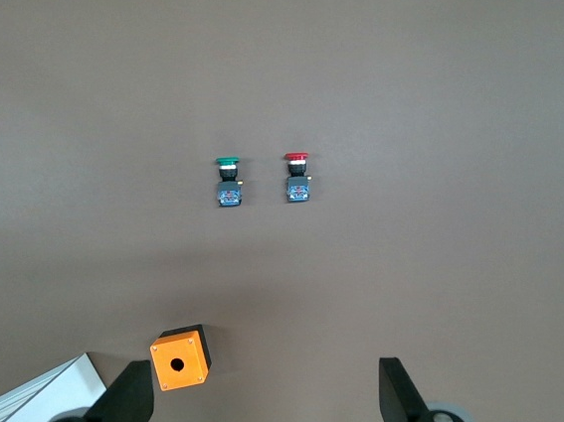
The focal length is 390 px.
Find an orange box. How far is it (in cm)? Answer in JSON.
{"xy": [180, 356], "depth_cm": 62.0}
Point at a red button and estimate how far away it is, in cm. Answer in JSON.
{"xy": [296, 175], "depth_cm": 63.3}
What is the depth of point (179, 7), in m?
0.61
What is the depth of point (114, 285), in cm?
66.6
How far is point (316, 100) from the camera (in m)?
0.63
